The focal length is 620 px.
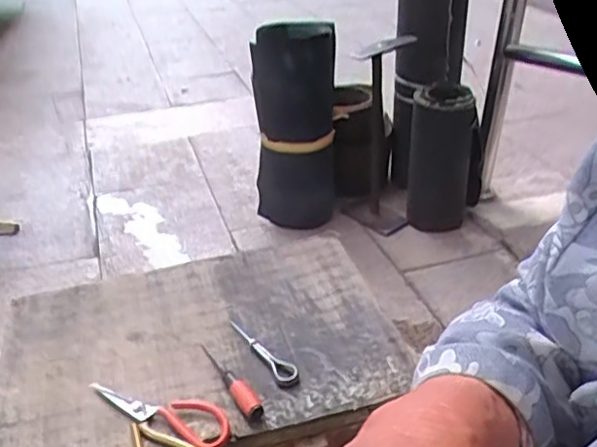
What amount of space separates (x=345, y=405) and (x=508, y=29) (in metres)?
0.887

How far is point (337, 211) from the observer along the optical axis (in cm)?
137.2

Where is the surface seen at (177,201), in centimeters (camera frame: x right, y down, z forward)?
(-27.5, -5.0, 140.2)

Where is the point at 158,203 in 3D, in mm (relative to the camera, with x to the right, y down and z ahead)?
(-318, -45, 1398)

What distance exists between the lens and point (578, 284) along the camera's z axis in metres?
0.274

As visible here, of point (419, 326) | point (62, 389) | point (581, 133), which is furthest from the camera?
point (581, 133)

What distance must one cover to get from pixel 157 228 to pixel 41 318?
0.504 m

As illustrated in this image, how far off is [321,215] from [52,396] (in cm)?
73.9

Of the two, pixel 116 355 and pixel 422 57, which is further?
pixel 422 57

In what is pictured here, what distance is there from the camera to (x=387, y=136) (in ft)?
4.605

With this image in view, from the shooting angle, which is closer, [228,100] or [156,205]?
[156,205]

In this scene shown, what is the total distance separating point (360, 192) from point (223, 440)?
2.660 feet

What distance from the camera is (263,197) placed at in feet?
4.309

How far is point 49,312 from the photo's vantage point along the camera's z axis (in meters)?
0.867

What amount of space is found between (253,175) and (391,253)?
1.313ft

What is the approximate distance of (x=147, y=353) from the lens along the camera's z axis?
79.3 centimetres

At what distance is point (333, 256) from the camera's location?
0.923 m

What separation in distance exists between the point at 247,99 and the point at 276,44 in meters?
0.582

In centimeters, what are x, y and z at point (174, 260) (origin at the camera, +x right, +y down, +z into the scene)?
(-25.5, 7.7, 127.1)

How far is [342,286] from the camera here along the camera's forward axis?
2.843ft

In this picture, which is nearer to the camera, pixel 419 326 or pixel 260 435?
pixel 260 435

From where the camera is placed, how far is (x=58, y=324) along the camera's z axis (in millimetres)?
847

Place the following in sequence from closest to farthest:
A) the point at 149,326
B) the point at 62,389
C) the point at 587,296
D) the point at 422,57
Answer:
the point at 587,296 < the point at 62,389 < the point at 149,326 < the point at 422,57
